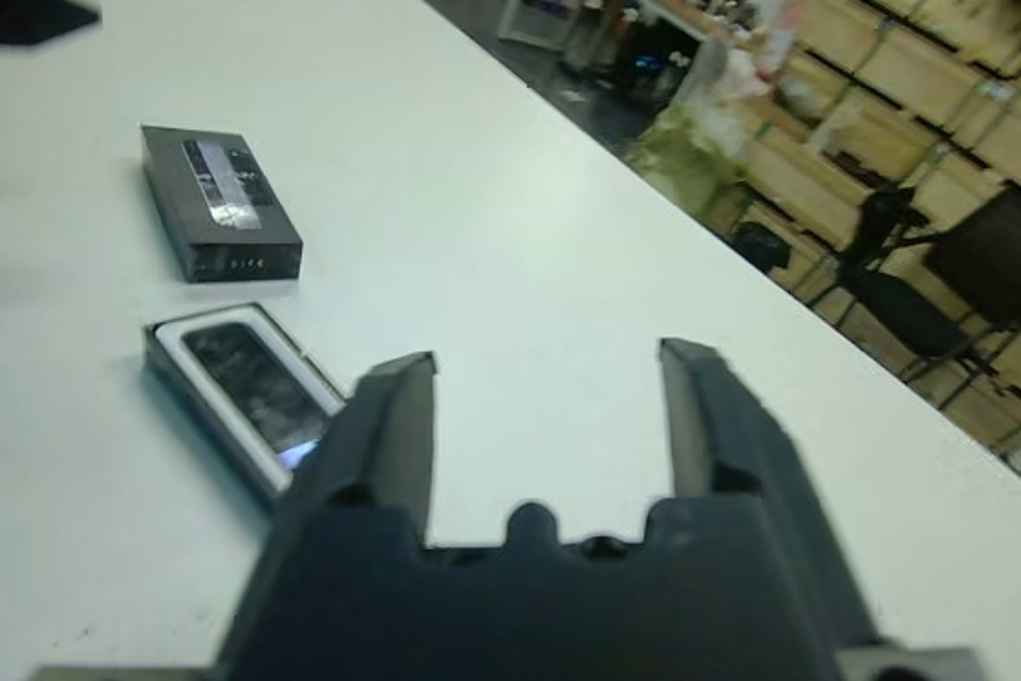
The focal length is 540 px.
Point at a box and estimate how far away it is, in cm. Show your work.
Pixel: (231, 233)
Edges: (165, 224), (268, 182)
Size in the image = √((268 - 165)² + (224 - 182)²) = 111 px
Actual size ≈ 6.0 cm
Depth = focal length · actual size / size in the image = 540 · 6.0 / 111 = 29.2 cm
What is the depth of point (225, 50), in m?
0.460
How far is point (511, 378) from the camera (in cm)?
32.1
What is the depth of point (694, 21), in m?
2.873
